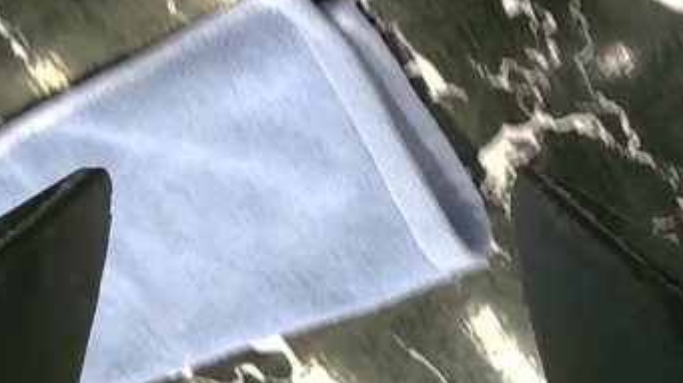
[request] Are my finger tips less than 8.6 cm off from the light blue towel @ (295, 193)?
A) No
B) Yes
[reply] A
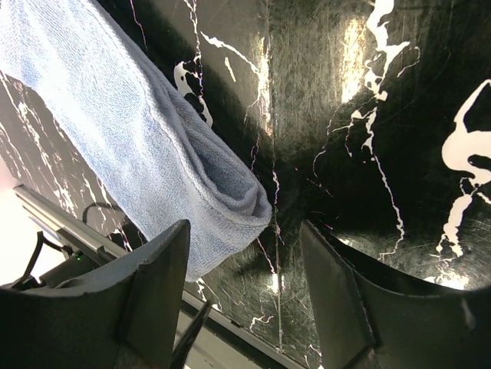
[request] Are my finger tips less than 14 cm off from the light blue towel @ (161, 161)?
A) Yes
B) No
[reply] A
